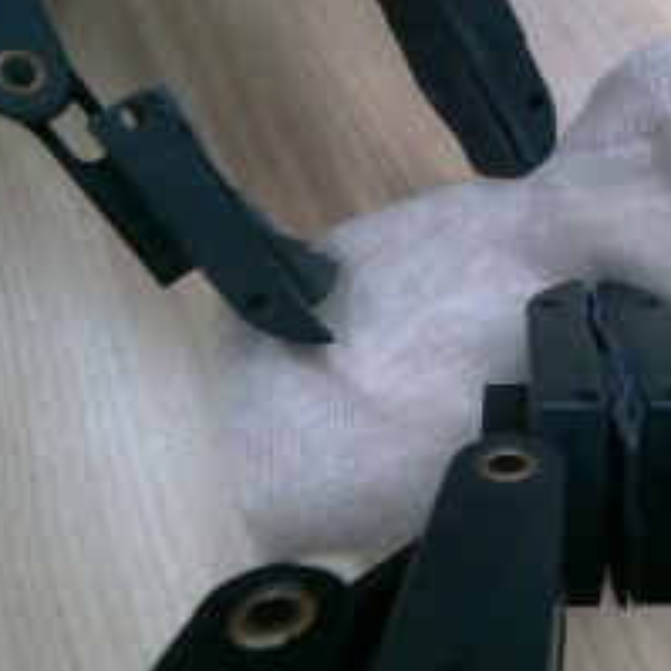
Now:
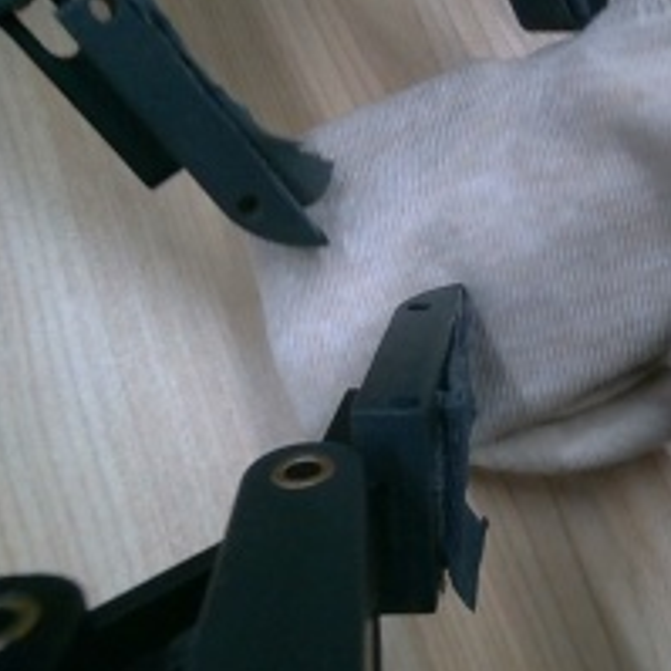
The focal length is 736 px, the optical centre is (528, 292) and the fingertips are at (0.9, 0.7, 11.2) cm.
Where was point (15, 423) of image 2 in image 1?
[73, 509]
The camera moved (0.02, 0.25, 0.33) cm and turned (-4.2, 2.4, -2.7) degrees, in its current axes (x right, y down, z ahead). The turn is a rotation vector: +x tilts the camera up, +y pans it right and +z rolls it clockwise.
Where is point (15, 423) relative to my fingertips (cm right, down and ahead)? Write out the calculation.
Match in image 1: (73, 509)
Lens distortion: small, but there's too little parallax to triangulate reliably
Depth by eye ≈ 11.7 cm
Right of the camera = (x - centre x) * depth / focal length = (15 - 528) * 11.7 / 736 = -8.2 cm
Down from the camera = (y - centre y) * depth / focal length = (423 - 292) * 11.7 / 736 = 2.1 cm
Offset = (right, down, depth) - fingertips = (-8.2, 2.1, 11.7) - (0.9, 0.7, 11.2) = (-9.1, 1.4, 0.5) cm
Would the fingertips close on that exact spot? no
